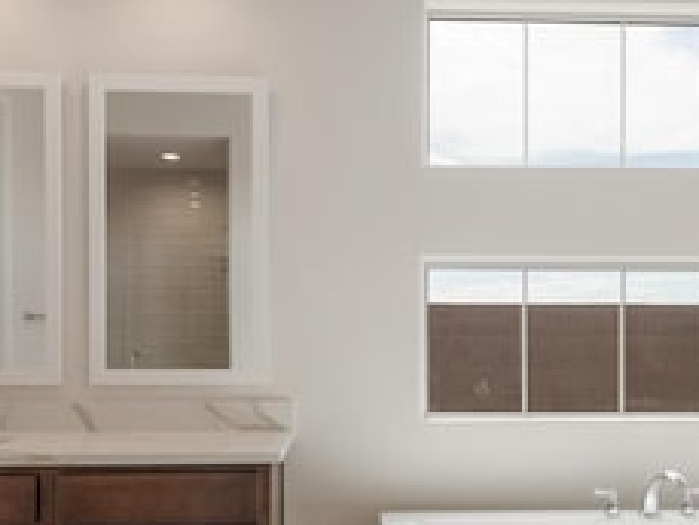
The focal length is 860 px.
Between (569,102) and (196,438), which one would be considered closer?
(196,438)

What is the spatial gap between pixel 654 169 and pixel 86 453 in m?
2.04

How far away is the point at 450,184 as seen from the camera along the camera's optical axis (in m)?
2.93

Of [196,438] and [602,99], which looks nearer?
[196,438]

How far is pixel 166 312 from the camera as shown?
286 centimetres

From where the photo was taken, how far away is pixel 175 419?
279 centimetres

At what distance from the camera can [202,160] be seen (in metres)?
2.90

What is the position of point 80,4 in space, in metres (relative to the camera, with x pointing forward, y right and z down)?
(2.96, -0.87, -0.83)

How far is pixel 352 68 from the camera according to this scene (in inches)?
116

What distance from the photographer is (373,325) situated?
2.87m

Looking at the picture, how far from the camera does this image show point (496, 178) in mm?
2937

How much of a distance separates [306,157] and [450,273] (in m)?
0.62

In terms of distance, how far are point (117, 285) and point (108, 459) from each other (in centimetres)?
77

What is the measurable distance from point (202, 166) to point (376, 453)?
111 centimetres

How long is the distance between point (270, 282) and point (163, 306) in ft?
1.18

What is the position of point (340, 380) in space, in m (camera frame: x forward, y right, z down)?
(2.85, -0.03, 0.40)

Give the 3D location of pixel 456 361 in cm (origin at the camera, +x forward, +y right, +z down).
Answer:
(296, 37, 35)

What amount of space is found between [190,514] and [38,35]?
168 centimetres

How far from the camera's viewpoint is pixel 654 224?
9.62ft

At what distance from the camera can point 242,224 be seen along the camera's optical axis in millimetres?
2876
